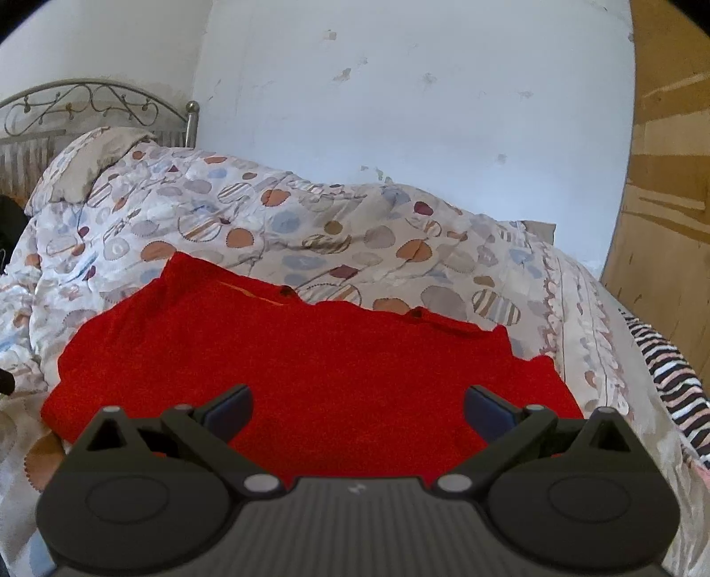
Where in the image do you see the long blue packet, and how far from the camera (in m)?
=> No long blue packet in view, so I can't say.
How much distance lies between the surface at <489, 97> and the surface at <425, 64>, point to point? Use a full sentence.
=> The straight-line distance between the surface at <489, 97> and the surface at <425, 64> is 0.324 meters.
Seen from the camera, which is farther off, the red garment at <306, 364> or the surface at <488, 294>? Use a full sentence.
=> In terms of distance to the camera, between the red garment at <306, 364> and the surface at <488, 294> the larger belongs to the surface at <488, 294>.
